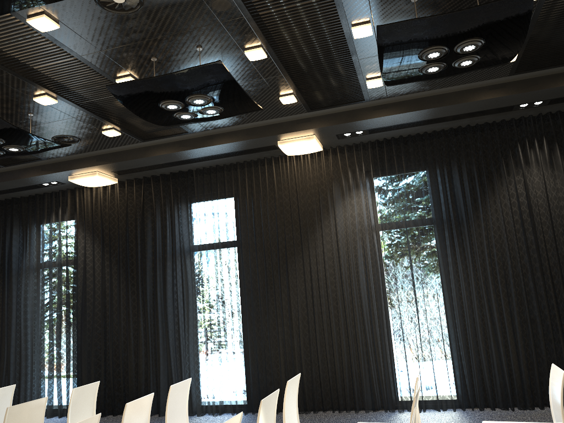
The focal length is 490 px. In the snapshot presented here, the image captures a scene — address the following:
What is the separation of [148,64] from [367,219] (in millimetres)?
3431

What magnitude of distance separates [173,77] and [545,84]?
4.04m

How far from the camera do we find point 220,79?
4015 mm

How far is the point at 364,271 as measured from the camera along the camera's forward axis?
6412 millimetres

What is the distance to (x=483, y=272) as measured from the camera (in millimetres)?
5910

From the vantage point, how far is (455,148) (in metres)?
6.21

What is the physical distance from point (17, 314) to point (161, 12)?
6.00m

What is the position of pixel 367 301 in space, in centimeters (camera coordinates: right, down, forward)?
(111, 117, 635)

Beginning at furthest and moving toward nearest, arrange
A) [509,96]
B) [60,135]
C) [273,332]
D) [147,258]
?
[147,258]
[273,332]
[60,135]
[509,96]

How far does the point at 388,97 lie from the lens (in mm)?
5629

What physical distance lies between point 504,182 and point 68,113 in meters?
5.18

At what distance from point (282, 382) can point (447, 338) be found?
2164 millimetres

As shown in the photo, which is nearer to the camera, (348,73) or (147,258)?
(348,73)

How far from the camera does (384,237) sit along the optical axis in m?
6.41

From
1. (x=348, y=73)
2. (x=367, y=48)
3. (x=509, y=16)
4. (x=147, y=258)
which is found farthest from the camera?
(x=147, y=258)

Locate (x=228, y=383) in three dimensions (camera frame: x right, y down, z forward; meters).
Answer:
(-0.71, 2.30, 6.53)

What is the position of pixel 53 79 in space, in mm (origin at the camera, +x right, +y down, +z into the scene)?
(-2154, -1242, 4598)

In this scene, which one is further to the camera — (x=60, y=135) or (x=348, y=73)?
(x=60, y=135)

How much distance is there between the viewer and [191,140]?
6471 mm

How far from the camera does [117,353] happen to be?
23.5 ft

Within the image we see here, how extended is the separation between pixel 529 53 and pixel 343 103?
6.48ft

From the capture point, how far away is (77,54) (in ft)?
13.7

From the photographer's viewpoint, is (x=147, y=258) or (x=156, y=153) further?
(x=147, y=258)
